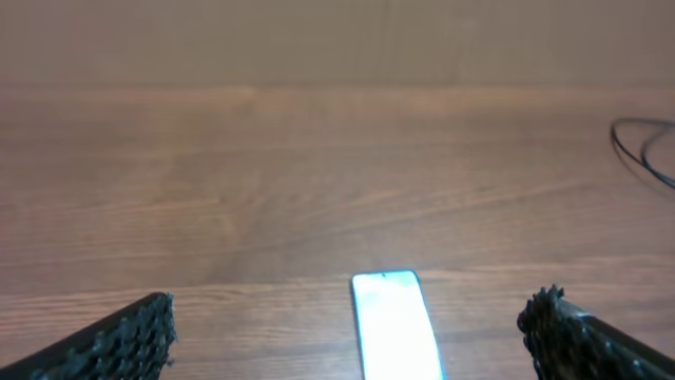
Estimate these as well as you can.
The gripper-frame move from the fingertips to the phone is 61 mm to the right, 220 mm down and 167 mm forward.
